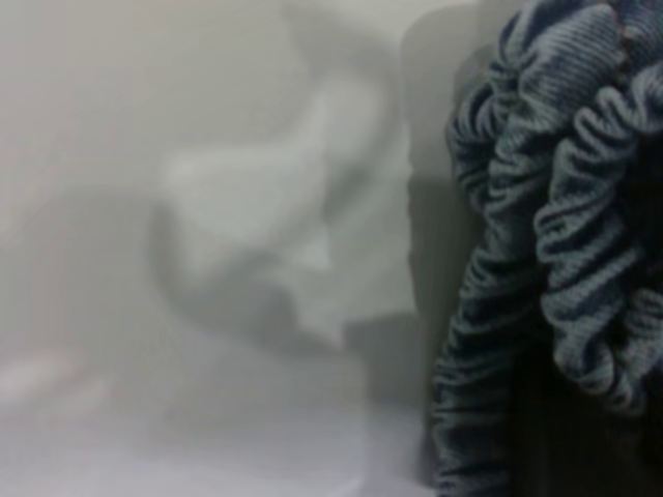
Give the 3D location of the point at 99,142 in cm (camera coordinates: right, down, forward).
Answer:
(-3.3, -1.6, 8.9)

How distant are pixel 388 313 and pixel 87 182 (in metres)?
0.058

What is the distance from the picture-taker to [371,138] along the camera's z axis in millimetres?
111

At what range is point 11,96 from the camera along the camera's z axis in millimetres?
82

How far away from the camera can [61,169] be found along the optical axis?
87 mm

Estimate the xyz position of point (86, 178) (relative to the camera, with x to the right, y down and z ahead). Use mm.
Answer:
(-35, -11, 89)

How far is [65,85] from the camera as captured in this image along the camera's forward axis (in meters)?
0.085

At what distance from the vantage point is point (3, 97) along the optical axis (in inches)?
3.23

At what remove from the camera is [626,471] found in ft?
0.283

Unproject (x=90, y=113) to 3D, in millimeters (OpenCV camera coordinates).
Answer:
(-34, -20, 88)

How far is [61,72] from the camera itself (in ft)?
0.279

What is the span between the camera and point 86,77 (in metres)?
0.087

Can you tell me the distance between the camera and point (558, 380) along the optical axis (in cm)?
11.1
